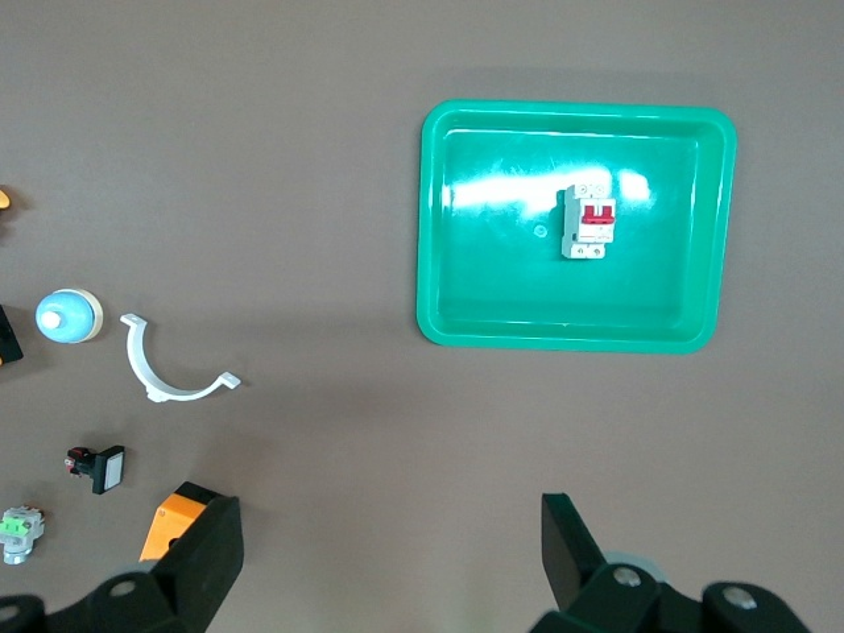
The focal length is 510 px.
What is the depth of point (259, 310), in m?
0.597
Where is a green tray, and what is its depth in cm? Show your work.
Position in the image: (499, 286)
Edges: (420, 221), (726, 232)
Span in the image = √((726 - 420)² + (232 - 221)²) = 306 px
Actual span ≈ 33.1 cm
Distance = focal length × actual span / span in the image = 510 × 33.1 / 306 = 55.2 cm
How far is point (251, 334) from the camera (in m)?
0.602
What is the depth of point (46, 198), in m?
0.583
